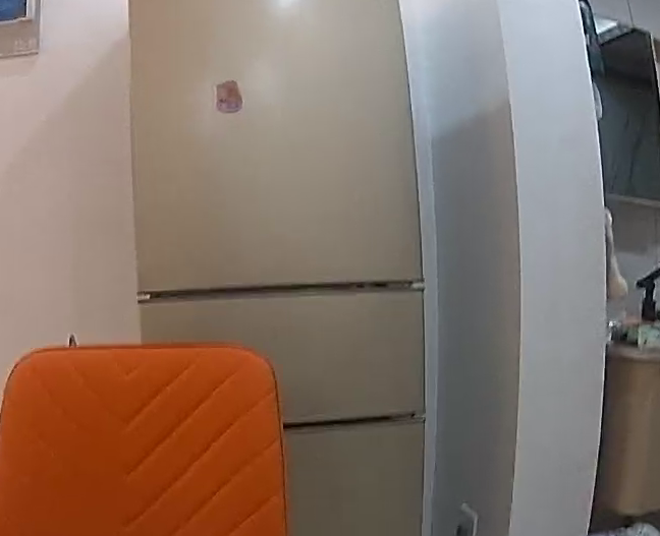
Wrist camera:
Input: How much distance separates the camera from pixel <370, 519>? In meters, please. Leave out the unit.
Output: 1.118
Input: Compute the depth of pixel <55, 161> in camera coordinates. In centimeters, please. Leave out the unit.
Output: 148.4
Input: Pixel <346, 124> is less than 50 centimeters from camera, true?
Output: no
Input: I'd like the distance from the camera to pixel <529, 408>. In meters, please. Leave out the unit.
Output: 1.282
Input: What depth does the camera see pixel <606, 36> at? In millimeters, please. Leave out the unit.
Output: 1810
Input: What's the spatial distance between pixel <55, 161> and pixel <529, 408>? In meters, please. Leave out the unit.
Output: 1.280
